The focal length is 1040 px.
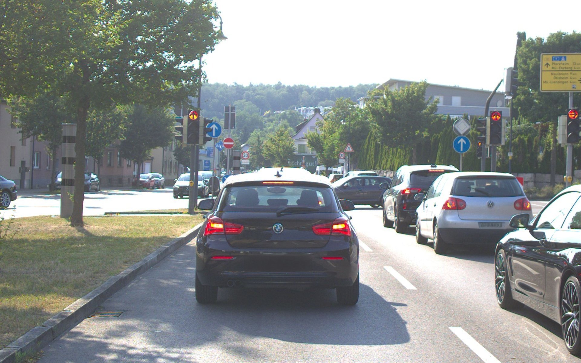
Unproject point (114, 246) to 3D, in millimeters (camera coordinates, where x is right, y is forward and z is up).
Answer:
(-3044, 18117, -1186)

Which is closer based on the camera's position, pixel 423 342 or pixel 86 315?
pixel 423 342

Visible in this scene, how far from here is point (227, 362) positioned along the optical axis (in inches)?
317

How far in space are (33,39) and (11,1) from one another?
1.44 meters

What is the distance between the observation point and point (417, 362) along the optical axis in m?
8.14

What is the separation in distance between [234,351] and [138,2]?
14.2 m

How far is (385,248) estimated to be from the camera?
19.8m

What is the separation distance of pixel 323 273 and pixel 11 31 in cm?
460

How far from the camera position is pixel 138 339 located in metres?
9.08

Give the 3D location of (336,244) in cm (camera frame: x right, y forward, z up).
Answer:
(49, 1060, -68)

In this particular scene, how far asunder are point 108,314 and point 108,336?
1.53 m

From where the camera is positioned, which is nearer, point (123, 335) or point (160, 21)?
point (123, 335)

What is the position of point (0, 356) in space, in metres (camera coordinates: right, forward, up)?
(-2.11, 7.58, -1.30)

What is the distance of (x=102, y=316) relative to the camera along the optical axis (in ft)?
34.8

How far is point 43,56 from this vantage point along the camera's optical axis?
1285 centimetres

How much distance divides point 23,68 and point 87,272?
9.65ft

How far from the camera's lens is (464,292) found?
12.9m

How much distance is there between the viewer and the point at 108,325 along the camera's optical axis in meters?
9.76

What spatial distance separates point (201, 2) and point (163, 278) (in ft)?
35.5

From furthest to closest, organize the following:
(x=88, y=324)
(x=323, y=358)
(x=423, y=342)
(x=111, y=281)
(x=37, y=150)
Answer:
(x=37, y=150)
(x=111, y=281)
(x=88, y=324)
(x=423, y=342)
(x=323, y=358)

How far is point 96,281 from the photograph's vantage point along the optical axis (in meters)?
12.4

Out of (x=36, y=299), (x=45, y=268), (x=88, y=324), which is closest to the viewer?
(x=88, y=324)

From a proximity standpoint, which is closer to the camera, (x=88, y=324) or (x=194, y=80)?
(x=88, y=324)
